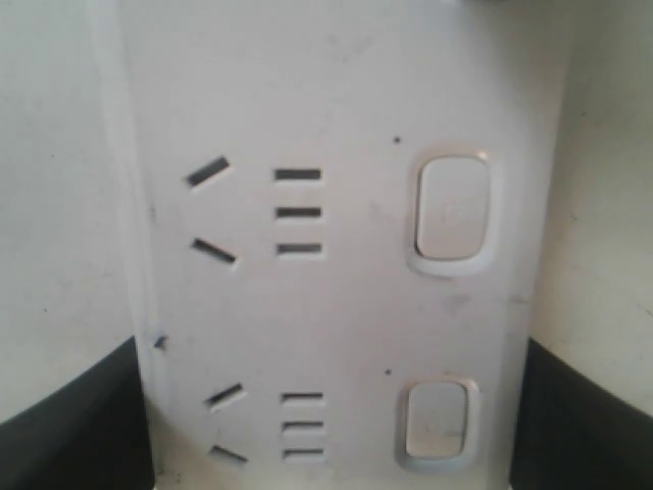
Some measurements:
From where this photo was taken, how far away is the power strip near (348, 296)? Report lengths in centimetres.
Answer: 6.7 cm
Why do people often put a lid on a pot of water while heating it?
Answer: A lid keeps the heat in, so the water boils sooner.
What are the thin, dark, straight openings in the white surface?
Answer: They are socket slots for plugs.
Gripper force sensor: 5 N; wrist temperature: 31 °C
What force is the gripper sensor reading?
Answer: The gripper force sensor reads 5 N.
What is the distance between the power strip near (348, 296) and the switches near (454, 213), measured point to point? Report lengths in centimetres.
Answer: 1.8 cm
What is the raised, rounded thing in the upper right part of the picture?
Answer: It is a white switch.
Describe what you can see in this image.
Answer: A white power strip with rows of dark socket slots and two rounded switches lies on a pale surface, with dark gripper fingers at the lower left and right edges.
